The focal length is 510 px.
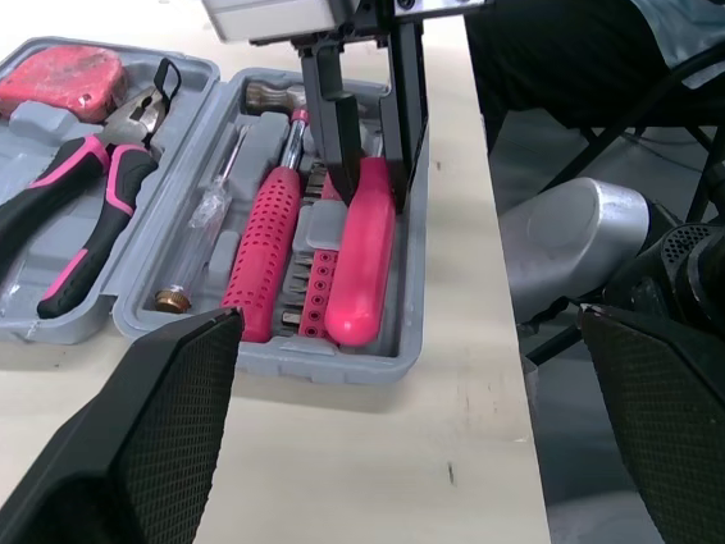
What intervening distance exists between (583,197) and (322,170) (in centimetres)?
21.1

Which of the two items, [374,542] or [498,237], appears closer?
[374,542]

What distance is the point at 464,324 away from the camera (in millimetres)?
228

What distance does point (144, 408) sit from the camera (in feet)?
0.204

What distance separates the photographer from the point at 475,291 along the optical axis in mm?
240

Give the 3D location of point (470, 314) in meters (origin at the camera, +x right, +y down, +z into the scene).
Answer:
(0.050, 0.020, 0.231)

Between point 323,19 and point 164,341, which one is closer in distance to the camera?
point 164,341

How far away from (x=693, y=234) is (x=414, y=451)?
22.1cm

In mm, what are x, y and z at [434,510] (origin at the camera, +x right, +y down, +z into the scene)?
(26, 85, 177)

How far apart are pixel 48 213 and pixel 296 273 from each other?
0.397ft

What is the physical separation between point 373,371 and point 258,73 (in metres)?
0.213

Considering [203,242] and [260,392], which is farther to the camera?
[203,242]

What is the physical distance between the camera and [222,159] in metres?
0.264

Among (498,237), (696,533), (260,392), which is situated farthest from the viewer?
(498,237)

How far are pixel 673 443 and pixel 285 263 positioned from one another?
0.587ft

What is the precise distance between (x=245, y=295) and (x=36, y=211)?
111 millimetres

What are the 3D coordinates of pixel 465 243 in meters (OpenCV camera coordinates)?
(0.053, -0.014, 0.260)

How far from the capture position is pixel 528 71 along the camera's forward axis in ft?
2.865

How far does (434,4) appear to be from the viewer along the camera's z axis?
167mm

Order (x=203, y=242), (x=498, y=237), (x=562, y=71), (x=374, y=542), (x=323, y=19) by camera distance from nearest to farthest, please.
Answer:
(x=323, y=19) → (x=374, y=542) → (x=203, y=242) → (x=498, y=237) → (x=562, y=71)

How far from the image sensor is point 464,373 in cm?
21.2

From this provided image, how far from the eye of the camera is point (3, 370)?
19.9 centimetres

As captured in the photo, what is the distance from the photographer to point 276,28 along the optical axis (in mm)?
128
